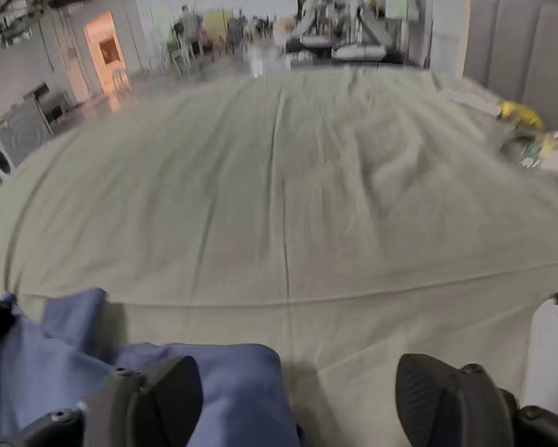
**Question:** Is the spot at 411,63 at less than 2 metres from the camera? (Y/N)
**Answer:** N

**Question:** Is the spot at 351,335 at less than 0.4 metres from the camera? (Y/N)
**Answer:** Y

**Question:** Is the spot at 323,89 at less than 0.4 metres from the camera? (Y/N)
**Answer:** N

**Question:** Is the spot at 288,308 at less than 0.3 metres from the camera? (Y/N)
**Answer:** Y

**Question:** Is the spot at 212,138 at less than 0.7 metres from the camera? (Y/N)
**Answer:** Y

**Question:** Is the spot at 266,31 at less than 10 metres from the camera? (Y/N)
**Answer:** Y

